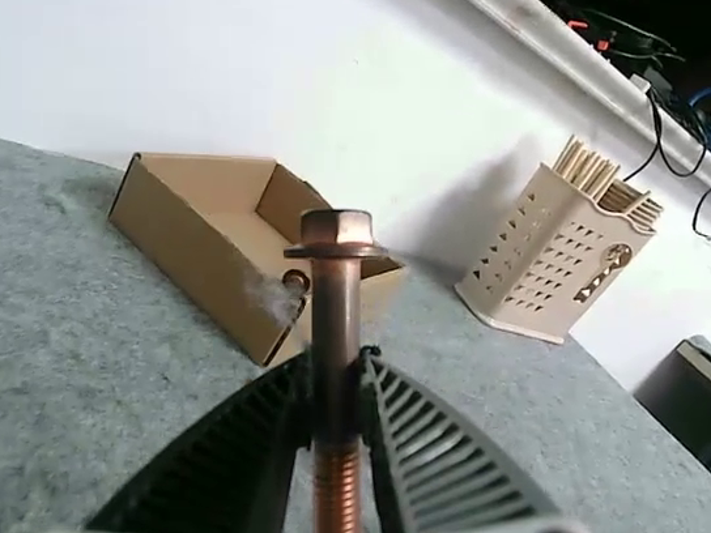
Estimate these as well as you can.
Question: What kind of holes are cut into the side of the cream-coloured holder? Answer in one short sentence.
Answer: The side has rows of small triangular holes.

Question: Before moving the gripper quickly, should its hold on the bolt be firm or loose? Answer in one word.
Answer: Firm

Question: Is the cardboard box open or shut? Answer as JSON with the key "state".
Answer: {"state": "open"}

Question: Please tell me the depth of the box at (201, 243) as seen from the camera.
Answer: 35.8 centimetres

